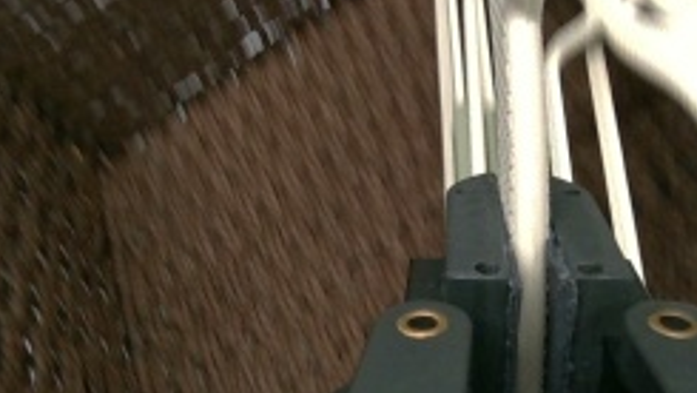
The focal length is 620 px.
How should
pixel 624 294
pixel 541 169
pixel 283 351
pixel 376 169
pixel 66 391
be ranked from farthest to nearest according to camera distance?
pixel 376 169
pixel 283 351
pixel 66 391
pixel 541 169
pixel 624 294

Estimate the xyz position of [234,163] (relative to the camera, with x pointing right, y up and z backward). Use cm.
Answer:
(-4.9, 1.5, -28.8)

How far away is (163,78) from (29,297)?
121mm

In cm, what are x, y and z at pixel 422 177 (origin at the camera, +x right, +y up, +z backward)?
(3.0, 0.7, -24.6)

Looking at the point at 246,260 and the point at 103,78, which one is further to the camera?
the point at 103,78

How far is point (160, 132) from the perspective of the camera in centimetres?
31.6

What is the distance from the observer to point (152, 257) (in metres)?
0.281

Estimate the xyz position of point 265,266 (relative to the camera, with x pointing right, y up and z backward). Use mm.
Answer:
(-32, -28, -256)

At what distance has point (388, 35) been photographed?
0.288m

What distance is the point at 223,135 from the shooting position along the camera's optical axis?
0.980 feet

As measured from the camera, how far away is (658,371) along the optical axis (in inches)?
2.28

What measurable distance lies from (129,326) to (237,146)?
88 mm

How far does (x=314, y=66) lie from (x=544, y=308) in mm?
230

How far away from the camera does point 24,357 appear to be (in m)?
0.206

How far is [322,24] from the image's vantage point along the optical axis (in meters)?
0.308

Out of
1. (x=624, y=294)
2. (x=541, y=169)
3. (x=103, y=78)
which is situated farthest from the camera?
(x=103, y=78)

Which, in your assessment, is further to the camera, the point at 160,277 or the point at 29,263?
the point at 160,277

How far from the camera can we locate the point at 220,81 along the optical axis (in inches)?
12.41

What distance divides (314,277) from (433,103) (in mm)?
88

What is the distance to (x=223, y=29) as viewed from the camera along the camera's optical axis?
11.73 inches

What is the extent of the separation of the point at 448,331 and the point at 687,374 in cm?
2.5

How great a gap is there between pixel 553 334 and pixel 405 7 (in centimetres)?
23.9

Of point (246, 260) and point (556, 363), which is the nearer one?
point (556, 363)
